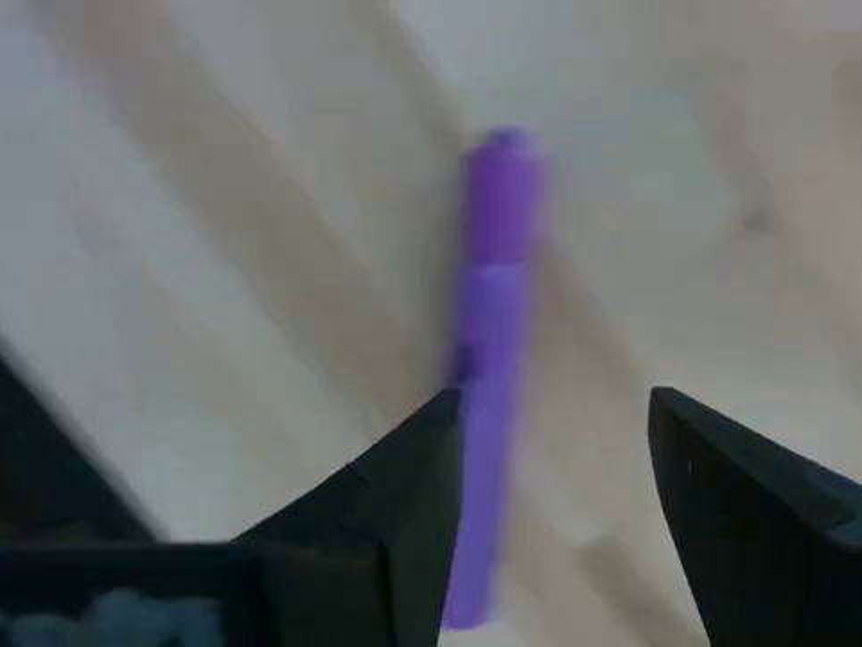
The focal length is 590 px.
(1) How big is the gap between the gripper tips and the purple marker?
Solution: Something like 1.4 in.
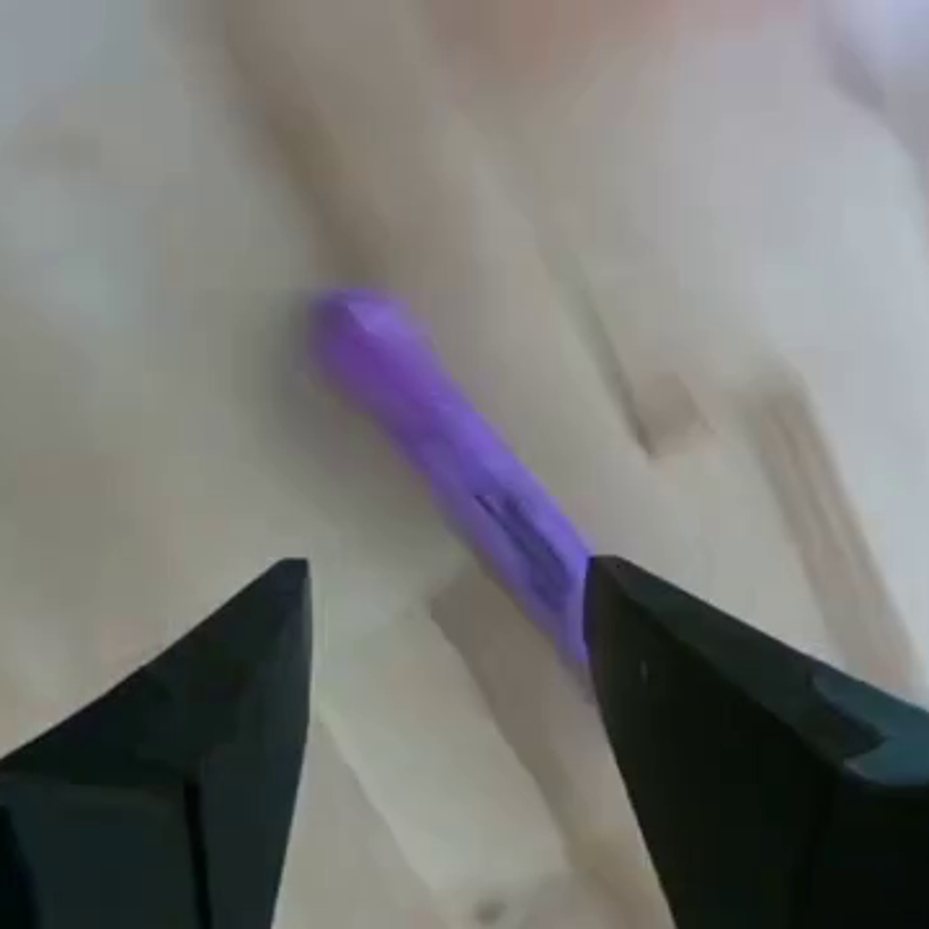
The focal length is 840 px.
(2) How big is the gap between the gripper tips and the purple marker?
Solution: Something like 2.7 in.
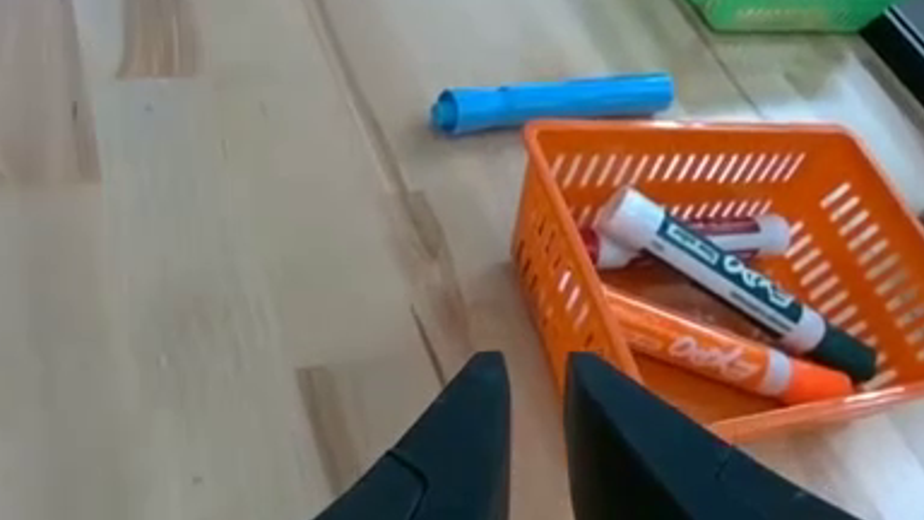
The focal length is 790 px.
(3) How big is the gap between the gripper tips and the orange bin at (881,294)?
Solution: Something like 9.2 in.
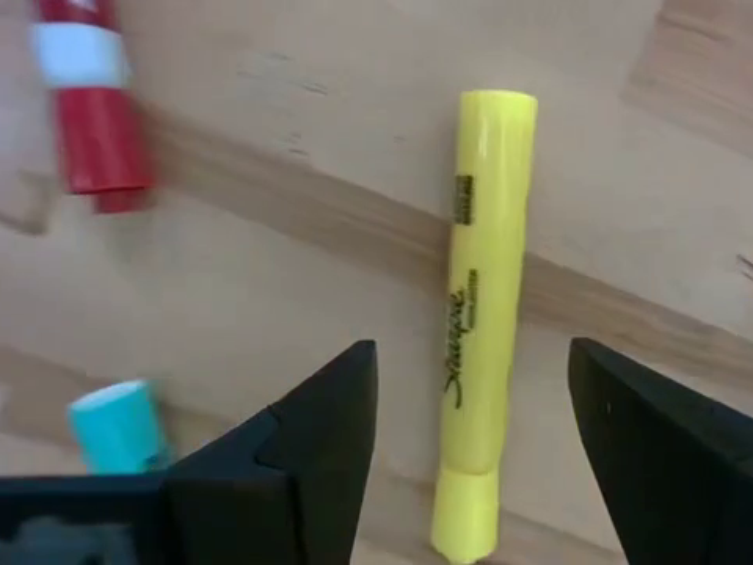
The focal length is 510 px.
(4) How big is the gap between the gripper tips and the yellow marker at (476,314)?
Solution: Something like 0.7 in.
